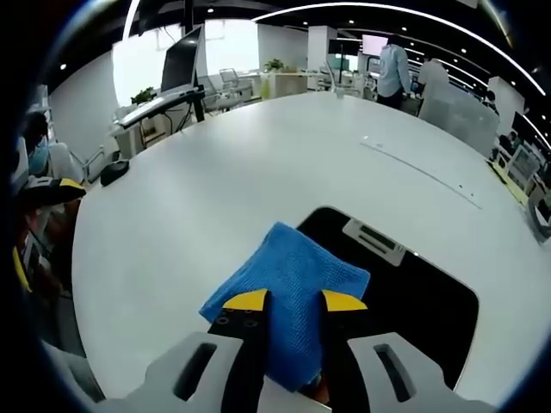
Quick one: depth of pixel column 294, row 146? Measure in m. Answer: 0.319 metres
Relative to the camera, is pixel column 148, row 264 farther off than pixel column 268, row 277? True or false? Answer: true
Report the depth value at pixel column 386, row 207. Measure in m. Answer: 0.206 metres
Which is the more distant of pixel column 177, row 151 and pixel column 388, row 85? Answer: pixel column 388, row 85
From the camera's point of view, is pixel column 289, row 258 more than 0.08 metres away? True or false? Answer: true
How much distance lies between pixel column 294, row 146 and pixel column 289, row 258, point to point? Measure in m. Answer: 0.244 metres
